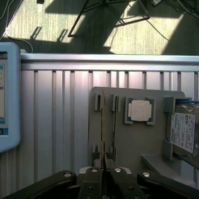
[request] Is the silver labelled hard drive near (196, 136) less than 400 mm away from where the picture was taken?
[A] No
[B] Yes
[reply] B
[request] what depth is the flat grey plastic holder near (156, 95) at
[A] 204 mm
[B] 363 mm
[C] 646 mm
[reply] B
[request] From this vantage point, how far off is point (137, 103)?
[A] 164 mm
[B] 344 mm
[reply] B
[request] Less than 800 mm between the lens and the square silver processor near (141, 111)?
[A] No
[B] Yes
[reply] B
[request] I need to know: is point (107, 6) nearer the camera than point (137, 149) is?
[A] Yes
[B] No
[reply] B
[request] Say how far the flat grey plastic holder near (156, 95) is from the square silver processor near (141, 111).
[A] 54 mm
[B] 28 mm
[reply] A
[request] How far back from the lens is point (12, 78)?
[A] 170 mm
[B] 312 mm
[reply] B
